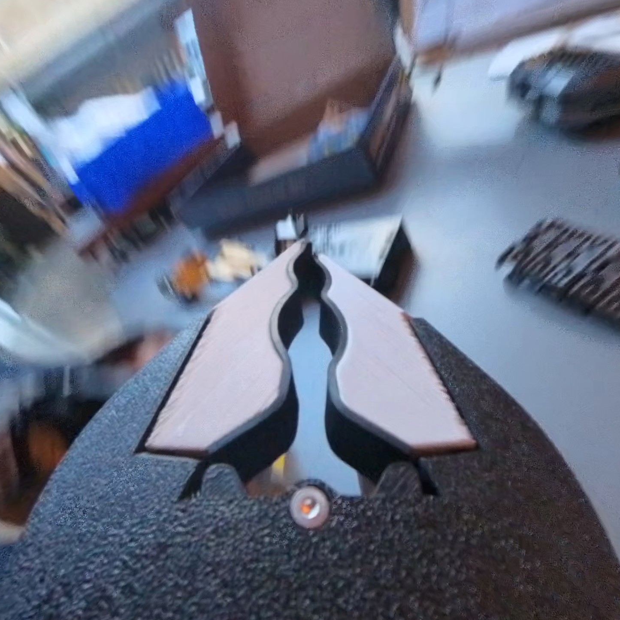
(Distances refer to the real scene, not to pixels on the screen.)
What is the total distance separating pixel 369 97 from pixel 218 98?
0.285 meters

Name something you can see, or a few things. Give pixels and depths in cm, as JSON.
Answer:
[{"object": "dark tray", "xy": [284, 182], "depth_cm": 39.5}, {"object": "grey table", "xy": [524, 432], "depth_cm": 6.9}]

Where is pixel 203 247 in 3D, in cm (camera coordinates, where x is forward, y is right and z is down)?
(56.8, -17.5, -10.7)

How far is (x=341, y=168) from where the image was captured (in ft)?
1.152

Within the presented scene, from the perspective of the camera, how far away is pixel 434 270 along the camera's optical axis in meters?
0.258

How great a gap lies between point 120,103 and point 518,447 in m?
1.070

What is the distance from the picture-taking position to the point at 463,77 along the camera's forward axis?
1.550 ft

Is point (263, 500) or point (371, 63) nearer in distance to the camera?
point (263, 500)

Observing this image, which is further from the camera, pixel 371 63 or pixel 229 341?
pixel 371 63

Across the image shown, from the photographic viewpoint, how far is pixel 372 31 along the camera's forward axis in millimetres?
451

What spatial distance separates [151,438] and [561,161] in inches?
12.76

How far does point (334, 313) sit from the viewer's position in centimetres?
10.0

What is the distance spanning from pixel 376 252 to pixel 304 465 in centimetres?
15.7

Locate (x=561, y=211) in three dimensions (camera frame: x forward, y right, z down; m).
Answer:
(0.228, 0.171, -0.068)

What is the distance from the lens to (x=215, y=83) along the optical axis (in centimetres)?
59.7

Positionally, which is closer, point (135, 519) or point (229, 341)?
point (135, 519)

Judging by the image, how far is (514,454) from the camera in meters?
0.065

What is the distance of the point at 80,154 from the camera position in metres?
0.672
